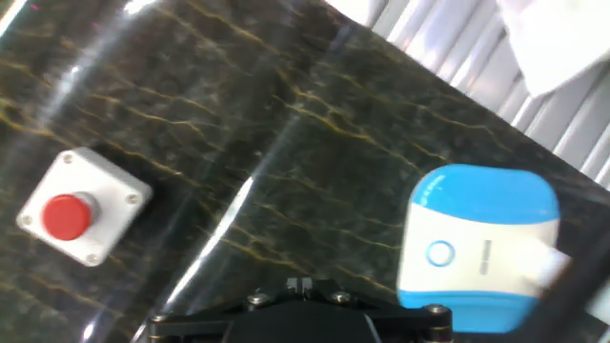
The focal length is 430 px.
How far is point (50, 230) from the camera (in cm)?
31.4
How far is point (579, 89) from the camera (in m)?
0.457
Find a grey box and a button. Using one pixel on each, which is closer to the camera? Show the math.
Grey box: pixel (70, 218), depth ~ 31.4 cm
Button: pixel (440, 252), depth ~ 42.3 cm
Compare the depths: 31.4 < 42.3
Answer: grey box
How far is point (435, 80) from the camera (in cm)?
43.2
